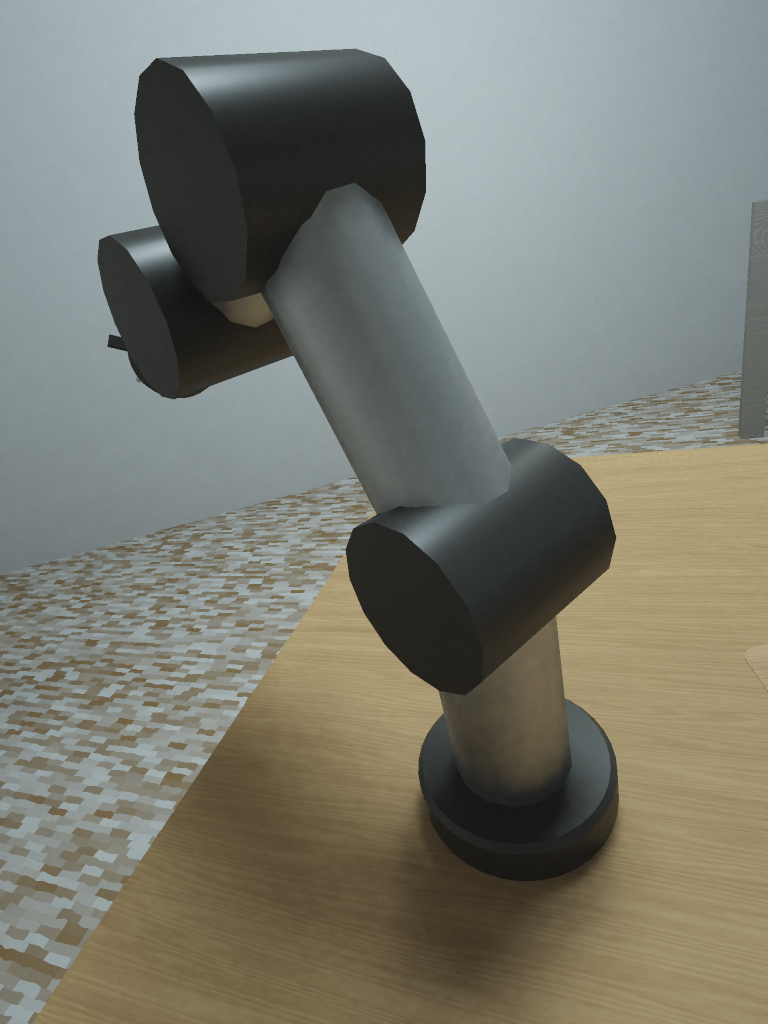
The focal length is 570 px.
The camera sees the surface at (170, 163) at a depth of 0.9 feet.
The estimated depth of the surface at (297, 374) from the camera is 10.2 feet.
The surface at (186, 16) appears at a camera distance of 7.9 feet.
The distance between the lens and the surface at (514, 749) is 1.1 feet.
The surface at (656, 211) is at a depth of 10.1 feet.
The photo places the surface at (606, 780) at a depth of 1.2 feet.
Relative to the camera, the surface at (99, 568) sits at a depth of 10.1 feet.
